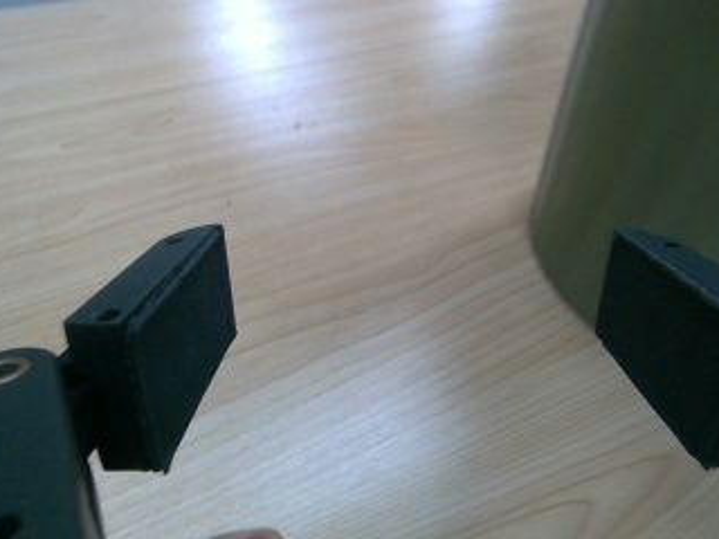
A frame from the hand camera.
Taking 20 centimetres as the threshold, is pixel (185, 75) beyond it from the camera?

yes

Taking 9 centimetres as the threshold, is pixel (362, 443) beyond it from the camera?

yes

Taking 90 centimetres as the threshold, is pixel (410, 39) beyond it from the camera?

no

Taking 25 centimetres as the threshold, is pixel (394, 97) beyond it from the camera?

yes

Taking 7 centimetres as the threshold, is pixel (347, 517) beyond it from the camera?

yes

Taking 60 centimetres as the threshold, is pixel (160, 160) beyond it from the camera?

no

